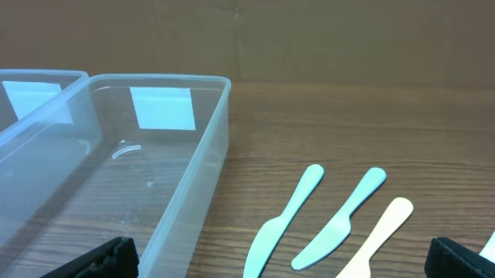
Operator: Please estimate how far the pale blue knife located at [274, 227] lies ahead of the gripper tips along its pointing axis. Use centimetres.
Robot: about 17.6 cm
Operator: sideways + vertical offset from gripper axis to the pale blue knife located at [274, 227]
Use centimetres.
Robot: 0.4 cm left / 13.6 cm down
